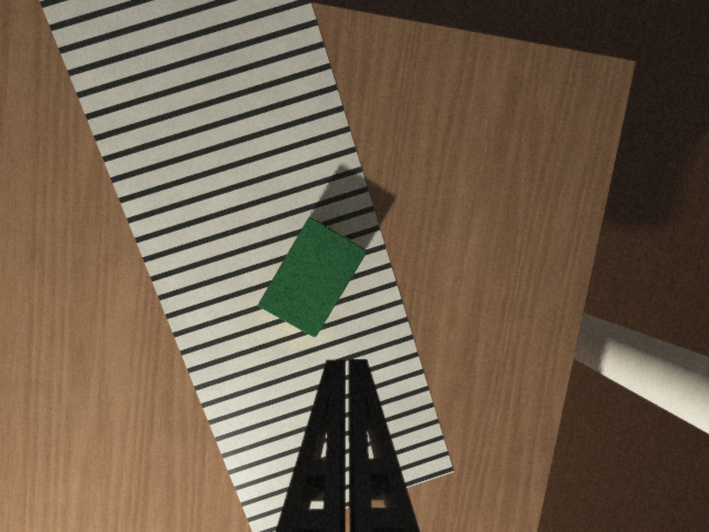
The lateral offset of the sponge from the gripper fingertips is 0.034 m left.
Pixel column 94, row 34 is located 0.426 m from the end effector's fingertips.
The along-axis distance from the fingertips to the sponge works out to 0.213 m.
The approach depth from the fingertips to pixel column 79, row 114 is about 0.309 m.
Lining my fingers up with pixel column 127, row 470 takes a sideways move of 0.249 m left.
